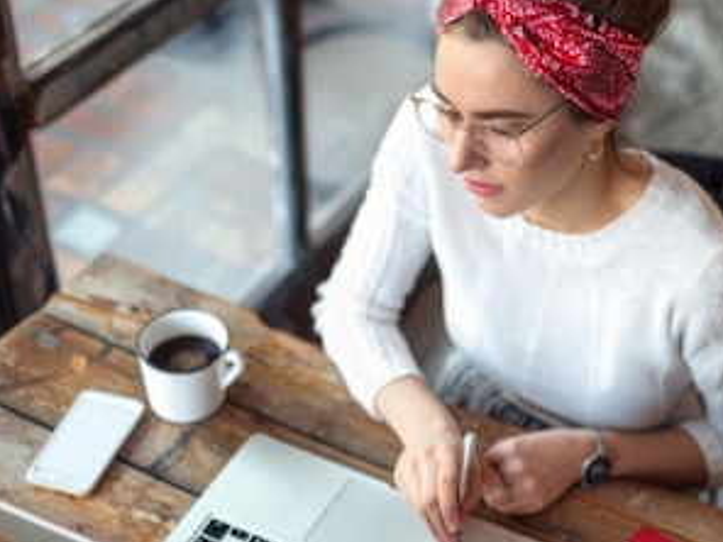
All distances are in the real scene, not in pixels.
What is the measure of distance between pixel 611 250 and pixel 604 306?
8cm

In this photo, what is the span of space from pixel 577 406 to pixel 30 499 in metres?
0.69

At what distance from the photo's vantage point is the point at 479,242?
5.03 ft

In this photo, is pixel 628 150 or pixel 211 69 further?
pixel 211 69

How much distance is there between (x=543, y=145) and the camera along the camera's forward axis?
128cm

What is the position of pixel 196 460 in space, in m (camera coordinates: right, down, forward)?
(-0.18, 0.21, 1.38)

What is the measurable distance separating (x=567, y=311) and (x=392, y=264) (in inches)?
9.4

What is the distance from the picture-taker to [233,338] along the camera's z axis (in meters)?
1.54

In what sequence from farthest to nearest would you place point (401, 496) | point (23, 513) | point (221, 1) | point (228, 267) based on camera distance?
point (228, 267)
point (221, 1)
point (401, 496)
point (23, 513)

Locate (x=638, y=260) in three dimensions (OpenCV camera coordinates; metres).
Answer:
(0.33, -0.01, 1.41)

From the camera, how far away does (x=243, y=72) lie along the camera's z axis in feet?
9.64

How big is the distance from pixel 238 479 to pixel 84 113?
1.80 meters

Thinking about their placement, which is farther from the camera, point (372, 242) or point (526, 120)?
point (372, 242)

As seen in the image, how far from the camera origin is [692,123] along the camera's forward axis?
2.92 meters

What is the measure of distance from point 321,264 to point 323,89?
59 centimetres

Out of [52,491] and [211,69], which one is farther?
[211,69]

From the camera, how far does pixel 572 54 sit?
1.23m

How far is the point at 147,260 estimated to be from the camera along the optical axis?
270 centimetres

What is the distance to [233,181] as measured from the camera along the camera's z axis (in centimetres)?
287

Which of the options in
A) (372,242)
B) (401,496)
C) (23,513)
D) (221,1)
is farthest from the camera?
(221,1)

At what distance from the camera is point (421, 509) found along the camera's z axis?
1288mm

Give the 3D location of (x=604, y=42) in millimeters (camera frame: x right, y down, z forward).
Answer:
(250, -235, 1232)

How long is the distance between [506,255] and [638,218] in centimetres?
19
